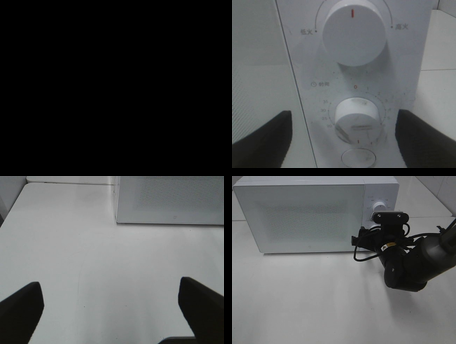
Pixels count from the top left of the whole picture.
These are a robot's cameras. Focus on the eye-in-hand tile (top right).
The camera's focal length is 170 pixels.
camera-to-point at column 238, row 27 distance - 11.5 centimetres
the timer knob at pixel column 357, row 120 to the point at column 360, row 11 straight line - 7.8 centimetres
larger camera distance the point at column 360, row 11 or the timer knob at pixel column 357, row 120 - The timer knob at pixel column 357, row 120
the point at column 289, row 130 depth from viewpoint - 11.3 centimetres
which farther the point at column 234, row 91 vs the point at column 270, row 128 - The point at column 234, row 91
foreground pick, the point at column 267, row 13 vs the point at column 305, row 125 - The point at column 267, row 13
